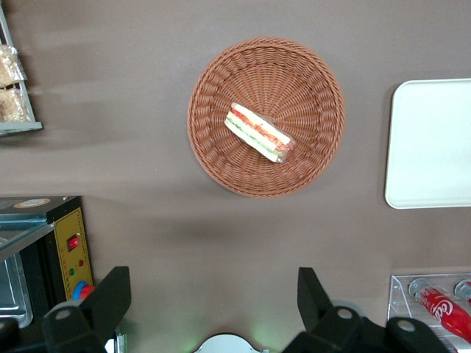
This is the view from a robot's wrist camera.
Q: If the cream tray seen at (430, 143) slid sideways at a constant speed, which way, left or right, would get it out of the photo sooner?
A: right
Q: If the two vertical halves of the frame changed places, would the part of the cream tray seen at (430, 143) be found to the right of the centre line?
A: no
